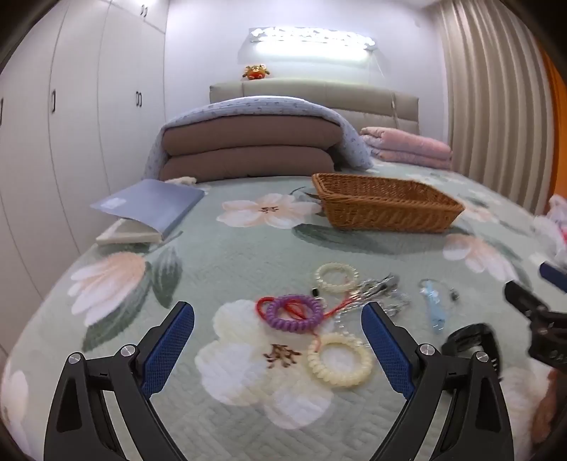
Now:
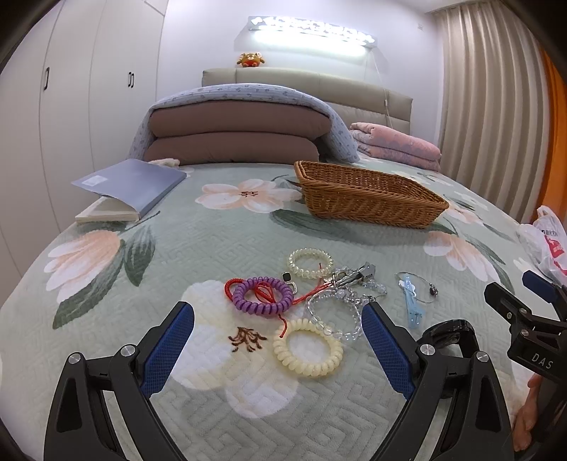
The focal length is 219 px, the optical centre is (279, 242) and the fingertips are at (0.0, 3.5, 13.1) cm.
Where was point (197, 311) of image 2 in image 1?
[230, 330]
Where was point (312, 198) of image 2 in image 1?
[333, 212]
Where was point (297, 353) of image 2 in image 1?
[329, 365]
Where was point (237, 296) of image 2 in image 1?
[270, 315]
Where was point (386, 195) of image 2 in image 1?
[404, 204]
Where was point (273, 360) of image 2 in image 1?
[308, 373]
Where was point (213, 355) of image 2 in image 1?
[250, 372]
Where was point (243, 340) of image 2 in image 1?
[278, 356]
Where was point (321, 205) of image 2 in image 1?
[342, 217]
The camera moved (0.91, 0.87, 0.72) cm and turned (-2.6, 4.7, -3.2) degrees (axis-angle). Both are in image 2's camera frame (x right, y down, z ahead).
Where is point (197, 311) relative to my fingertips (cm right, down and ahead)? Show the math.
Same point in image 1: (230, 330)
Lens distortion: too large to triangulate
Estimated depth ≈ 17.8 cm
Right of the camera ≈ -7.3 cm
Down from the camera ≈ 6.1 cm
Offset = (right, down, depth) − fingertips = (-7.3, 6.1, 17.8) − (0.0, 3.5, 13.1) = (-7.3, 2.6, 4.7) cm
Is that point where the fingertips would close? no
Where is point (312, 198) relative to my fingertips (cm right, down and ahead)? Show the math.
Same point in image 1: (333, 212)
Lens distortion: small
Corrected for the turn = (333, 212) rotated by (2.6, -4.7, 3.2) degrees = (316, 205)
Shift in y = 205 − 198 = 7 px, too small to triangulate
Estimated depth ≈ 33.6 cm
Right of the camera ≈ 5.2 cm
Down from the camera ≈ -6.9 cm
Offset = (right, down, depth) − fingertips = (5.2, -6.9, 33.6) − (0.0, 3.5, 13.1) = (5.2, -10.4, 20.5) cm
Is that point where the fingertips would close? no
